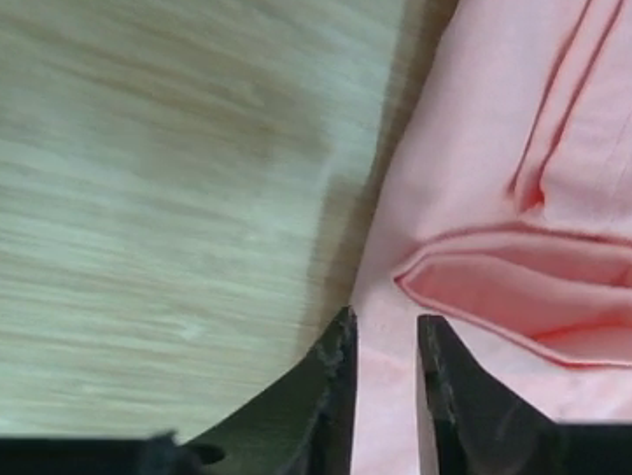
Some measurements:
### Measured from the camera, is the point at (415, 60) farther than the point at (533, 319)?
nope

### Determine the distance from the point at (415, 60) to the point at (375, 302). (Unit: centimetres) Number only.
6.4

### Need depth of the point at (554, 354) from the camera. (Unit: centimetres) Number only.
19.4

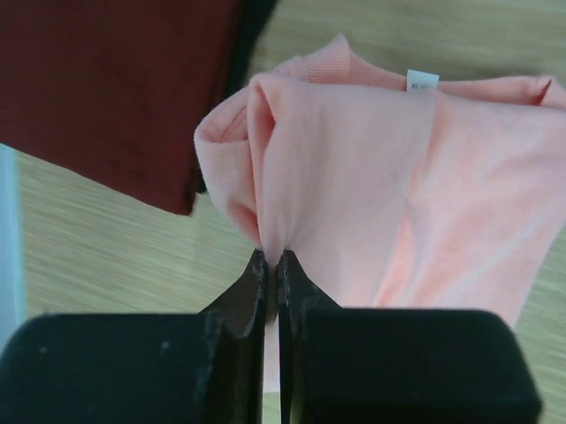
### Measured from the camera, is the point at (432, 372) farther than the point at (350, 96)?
nope

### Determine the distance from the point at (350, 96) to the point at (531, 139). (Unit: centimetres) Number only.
11.5

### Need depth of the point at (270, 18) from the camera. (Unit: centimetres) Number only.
24.8

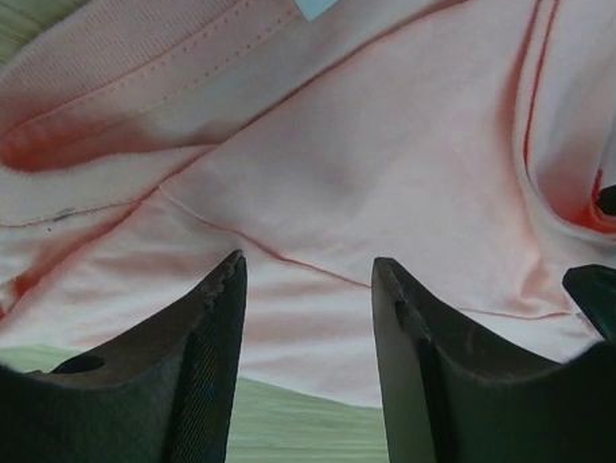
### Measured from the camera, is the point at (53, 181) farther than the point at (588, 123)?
nope

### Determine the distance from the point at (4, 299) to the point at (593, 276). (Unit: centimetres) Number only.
16.5

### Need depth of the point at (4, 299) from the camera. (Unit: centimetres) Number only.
14.2

